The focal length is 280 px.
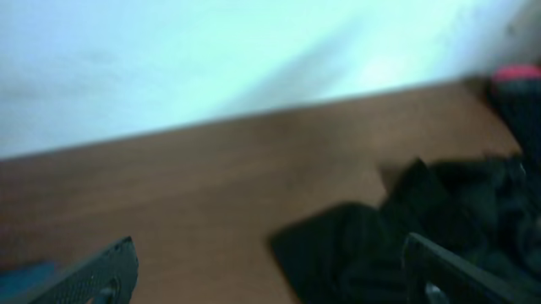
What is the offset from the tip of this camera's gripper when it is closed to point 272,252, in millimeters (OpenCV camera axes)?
(3, 116, 318)

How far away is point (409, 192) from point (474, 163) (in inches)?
6.12

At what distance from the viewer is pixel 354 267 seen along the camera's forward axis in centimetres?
40.5

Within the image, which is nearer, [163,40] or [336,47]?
[163,40]

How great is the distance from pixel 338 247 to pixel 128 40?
0.435 m

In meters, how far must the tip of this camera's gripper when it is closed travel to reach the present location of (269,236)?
0.346

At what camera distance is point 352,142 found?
0.562 meters

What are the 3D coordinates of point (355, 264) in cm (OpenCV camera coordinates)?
(12.6, 16.7, 40.8)

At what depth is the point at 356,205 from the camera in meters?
0.470

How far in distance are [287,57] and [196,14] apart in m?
0.180

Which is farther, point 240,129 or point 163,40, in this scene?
point 240,129

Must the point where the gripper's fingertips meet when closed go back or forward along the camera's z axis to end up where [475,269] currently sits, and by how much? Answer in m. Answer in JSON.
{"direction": "back", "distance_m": 0.028}

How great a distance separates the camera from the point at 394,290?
388 mm

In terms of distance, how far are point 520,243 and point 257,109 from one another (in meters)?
0.506

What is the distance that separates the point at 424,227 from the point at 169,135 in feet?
1.598

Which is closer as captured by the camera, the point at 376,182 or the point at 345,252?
the point at 345,252

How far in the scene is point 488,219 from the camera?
0.428m

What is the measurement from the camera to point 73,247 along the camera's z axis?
1.278 feet

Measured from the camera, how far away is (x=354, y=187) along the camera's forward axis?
49.7 centimetres

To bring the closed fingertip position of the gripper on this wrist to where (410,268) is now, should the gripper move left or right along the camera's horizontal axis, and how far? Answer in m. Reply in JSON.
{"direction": "right", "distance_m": 0.047}

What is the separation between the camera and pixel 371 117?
612 mm

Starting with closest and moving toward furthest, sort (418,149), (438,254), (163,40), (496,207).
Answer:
(438,254) → (163,40) → (496,207) → (418,149)

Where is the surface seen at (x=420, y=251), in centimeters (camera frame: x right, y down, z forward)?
(4.6, 3.1, 8.4)

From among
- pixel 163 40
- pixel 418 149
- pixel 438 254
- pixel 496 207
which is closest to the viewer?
pixel 438 254

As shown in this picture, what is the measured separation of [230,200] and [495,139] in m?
0.601

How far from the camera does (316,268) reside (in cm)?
40.2

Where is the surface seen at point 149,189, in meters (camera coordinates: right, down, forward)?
(-0.204, 0.061, 0.457)
